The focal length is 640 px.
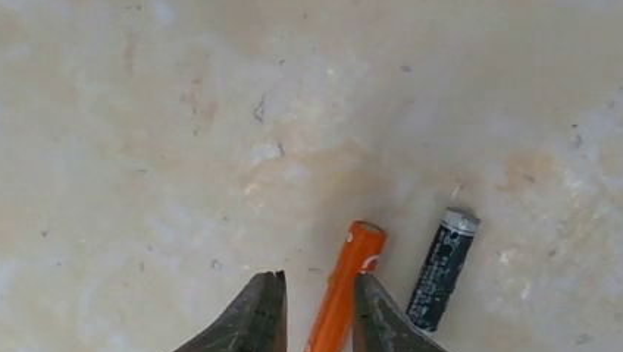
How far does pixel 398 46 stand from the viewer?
0.164 m

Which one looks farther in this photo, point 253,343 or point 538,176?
point 538,176

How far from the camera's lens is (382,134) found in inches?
6.64

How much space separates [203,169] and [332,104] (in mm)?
41

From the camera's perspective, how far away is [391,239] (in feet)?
0.569

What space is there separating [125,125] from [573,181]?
0.401 feet

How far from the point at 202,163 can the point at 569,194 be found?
99mm

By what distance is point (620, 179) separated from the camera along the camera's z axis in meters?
0.161

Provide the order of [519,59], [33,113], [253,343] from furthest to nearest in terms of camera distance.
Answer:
[33,113]
[519,59]
[253,343]

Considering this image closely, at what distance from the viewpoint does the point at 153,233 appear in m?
0.184

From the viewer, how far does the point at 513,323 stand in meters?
0.172

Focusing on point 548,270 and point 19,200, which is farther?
point 19,200

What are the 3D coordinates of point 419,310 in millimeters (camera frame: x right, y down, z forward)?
(29, 36, 167)

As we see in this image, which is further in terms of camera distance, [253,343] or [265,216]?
[265,216]

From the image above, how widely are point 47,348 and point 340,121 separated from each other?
0.116 meters

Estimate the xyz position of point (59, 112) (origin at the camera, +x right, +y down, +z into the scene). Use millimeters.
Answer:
(-71, -18, 182)

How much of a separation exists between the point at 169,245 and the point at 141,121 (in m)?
0.036

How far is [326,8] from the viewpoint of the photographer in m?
0.165

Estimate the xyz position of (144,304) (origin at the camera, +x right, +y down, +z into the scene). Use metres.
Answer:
(-0.049, 0.038, 0.189)

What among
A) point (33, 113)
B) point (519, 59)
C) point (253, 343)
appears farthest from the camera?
point (33, 113)

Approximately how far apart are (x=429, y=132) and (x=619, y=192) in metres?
0.052

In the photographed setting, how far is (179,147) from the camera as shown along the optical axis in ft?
0.585

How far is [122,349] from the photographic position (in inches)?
7.60
